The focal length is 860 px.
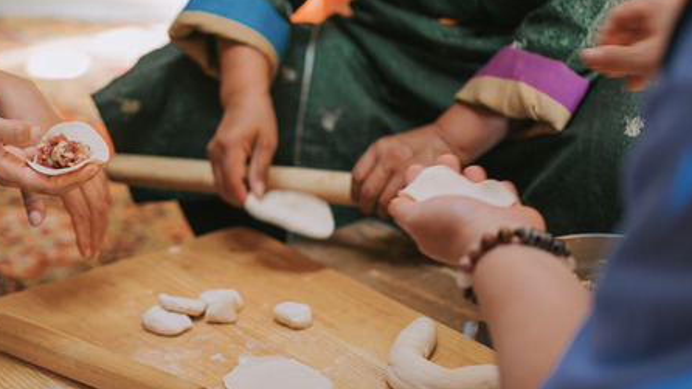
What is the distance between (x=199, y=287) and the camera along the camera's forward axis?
1.33 metres

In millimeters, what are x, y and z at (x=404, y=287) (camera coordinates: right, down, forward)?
(100, 163, 1523)

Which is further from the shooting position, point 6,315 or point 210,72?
point 210,72

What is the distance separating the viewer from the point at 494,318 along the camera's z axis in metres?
0.67

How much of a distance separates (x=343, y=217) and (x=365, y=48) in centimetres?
35

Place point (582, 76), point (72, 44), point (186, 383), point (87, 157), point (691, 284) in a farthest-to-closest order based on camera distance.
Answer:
point (72, 44) > point (582, 76) > point (87, 157) > point (186, 383) > point (691, 284)

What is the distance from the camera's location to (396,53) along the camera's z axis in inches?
69.5

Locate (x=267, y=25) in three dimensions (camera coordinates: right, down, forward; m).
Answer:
(-0.15, -0.32, 1.66)

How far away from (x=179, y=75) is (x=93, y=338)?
2.42 feet

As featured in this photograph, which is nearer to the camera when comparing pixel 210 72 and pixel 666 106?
pixel 666 106

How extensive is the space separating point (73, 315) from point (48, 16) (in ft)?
13.4

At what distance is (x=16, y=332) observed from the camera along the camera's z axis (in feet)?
3.51

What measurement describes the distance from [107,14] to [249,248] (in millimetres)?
3825

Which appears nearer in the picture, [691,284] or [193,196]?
[691,284]

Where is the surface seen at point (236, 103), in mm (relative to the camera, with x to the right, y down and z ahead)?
(-201, -167, 1577)

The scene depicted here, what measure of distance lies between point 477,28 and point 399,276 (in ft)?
1.76

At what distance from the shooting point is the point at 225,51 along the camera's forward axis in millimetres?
1647

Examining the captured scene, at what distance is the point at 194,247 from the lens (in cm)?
146

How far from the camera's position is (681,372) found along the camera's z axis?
1.40 ft

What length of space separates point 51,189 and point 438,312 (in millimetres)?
663

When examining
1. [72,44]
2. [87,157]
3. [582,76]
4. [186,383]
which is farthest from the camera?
[72,44]

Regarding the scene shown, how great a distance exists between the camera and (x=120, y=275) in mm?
1351

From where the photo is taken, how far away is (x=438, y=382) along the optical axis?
106cm
